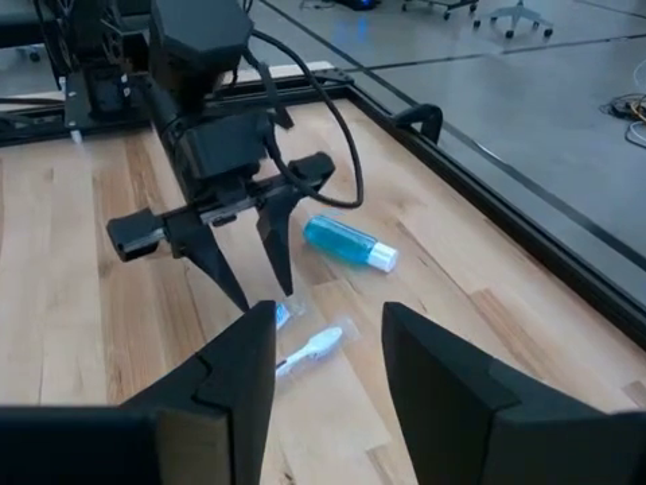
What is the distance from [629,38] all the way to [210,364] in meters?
5.378

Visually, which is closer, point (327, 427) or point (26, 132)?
point (327, 427)

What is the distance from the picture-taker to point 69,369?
0.310m

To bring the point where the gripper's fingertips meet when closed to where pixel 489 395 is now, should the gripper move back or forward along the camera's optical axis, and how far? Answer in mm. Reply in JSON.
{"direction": "back", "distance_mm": 46}

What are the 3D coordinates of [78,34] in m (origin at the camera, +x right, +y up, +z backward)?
(-0.292, 0.249, -0.499)

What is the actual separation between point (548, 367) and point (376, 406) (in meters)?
0.143

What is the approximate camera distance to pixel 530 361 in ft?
1.153

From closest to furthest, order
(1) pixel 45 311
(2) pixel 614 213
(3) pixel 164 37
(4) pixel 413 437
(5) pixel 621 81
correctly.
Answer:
(4) pixel 413 437 → (3) pixel 164 37 → (1) pixel 45 311 → (2) pixel 614 213 → (5) pixel 621 81

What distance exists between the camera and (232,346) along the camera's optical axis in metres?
0.077

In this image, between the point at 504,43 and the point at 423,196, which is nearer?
the point at 423,196

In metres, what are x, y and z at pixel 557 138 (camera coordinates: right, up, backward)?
(1.397, 0.623, -2.724)

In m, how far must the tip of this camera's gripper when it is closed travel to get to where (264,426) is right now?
0.032

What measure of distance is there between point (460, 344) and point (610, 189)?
2.651 m

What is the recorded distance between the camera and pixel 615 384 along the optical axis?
342mm

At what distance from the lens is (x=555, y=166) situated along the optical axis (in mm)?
2450

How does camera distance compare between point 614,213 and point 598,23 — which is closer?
point 614,213

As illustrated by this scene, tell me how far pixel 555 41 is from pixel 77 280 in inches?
191.74

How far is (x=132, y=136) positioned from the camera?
58.9 centimetres

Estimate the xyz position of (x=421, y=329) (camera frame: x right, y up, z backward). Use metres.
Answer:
(0.020, -0.017, -0.089)

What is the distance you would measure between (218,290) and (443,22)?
4938 mm

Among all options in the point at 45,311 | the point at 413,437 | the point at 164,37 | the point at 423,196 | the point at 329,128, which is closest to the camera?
the point at 413,437

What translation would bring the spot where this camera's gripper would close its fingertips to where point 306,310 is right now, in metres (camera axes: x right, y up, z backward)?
(-0.017, -0.039, -0.263)

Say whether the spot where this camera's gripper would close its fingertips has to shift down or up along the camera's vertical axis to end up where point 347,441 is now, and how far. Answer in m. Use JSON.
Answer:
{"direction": "down", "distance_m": 0.112}

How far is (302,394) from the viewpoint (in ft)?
1.028

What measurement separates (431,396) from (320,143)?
55.4 cm

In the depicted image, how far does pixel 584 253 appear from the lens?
6.220ft

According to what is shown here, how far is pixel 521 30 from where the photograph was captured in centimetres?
441.4
